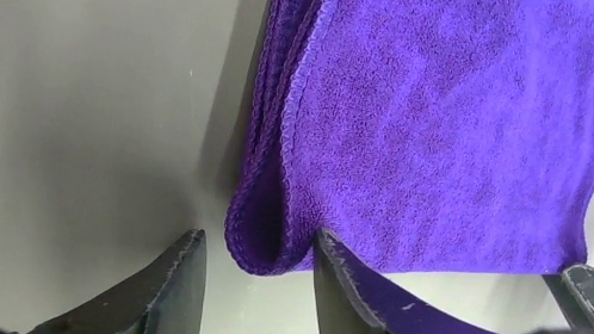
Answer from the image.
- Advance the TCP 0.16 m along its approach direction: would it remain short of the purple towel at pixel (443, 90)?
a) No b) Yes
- a
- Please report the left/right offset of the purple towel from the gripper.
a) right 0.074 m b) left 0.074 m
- a
